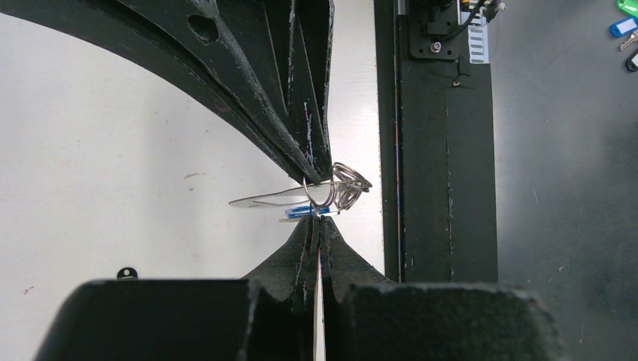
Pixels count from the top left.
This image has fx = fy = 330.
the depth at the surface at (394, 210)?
42.6 cm
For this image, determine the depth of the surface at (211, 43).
10.0 cm
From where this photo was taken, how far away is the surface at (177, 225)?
38.4 cm
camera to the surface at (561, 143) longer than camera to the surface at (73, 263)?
yes
